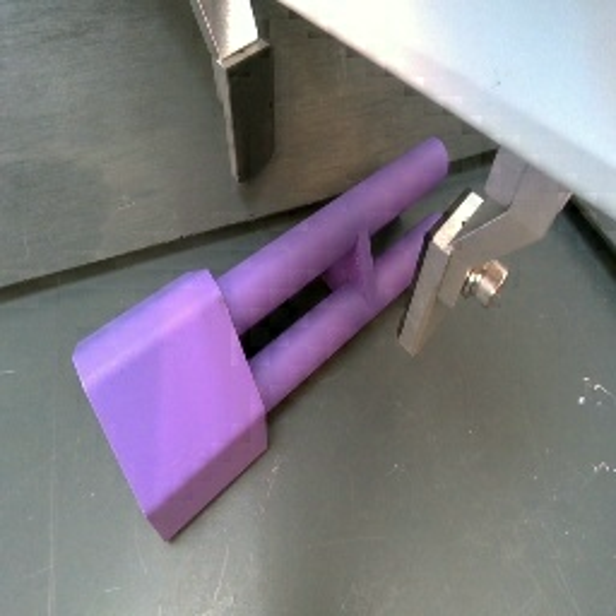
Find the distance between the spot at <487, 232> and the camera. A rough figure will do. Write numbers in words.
ten centimetres
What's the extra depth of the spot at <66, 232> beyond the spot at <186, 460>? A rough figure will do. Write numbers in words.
five centimetres
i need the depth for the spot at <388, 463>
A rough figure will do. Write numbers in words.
fourteen centimetres
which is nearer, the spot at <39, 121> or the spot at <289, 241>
the spot at <289, 241>
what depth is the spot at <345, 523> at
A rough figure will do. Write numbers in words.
thirteen centimetres
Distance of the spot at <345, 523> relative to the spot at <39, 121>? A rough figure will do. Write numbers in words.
seventeen centimetres
